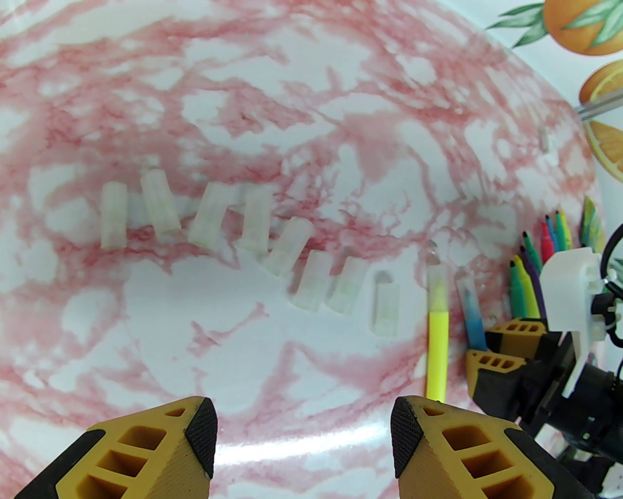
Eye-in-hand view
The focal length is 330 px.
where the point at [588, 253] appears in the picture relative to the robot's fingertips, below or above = above
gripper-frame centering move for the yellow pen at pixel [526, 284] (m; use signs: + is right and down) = 0.243, 0.074
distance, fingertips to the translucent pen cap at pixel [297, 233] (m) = 0.127
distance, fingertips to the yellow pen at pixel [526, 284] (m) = 0.300
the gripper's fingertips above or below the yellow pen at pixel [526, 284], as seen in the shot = below
